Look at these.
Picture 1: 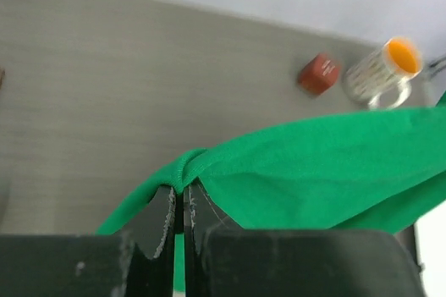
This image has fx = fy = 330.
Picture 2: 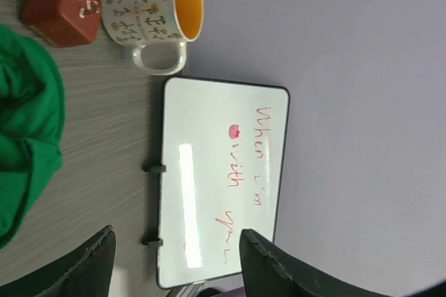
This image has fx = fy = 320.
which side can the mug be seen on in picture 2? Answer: left
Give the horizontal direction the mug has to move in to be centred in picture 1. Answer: left
